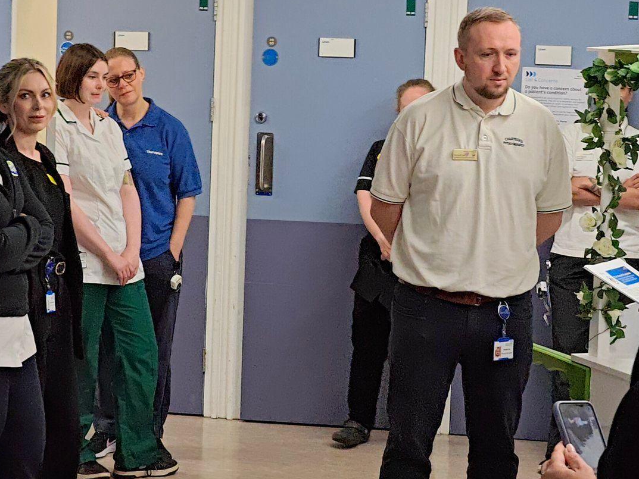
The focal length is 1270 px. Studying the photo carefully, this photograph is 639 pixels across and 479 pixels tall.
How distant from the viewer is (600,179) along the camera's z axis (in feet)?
14.3

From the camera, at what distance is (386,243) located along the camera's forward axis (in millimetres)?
5277

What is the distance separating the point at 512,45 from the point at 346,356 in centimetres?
300

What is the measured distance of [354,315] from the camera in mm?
6317

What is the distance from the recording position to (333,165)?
6.55 metres

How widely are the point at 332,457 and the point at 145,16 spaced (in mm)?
2475

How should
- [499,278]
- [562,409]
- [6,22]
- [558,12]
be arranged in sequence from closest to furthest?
[562,409]
[499,278]
[6,22]
[558,12]

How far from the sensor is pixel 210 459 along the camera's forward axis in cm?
593

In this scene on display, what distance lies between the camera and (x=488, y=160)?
3953mm

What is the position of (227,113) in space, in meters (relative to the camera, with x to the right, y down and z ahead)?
(-0.48, -0.65, 6.60)

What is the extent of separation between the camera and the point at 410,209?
4013 millimetres

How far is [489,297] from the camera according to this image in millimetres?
3882

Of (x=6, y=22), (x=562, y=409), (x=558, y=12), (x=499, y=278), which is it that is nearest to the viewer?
(x=562, y=409)

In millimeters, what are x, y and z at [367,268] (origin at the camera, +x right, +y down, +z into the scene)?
(236, 142, 6214)

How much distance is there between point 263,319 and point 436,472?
1.34m

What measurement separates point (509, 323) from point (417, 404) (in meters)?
0.38

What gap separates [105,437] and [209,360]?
3.56ft

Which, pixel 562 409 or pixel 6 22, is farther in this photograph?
pixel 6 22

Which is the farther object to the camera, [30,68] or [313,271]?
[313,271]

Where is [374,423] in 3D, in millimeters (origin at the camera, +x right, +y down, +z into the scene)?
(286, 946, 6614)

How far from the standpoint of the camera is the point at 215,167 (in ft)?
21.7

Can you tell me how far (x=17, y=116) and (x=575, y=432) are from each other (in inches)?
103

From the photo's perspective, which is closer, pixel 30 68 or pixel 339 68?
pixel 30 68
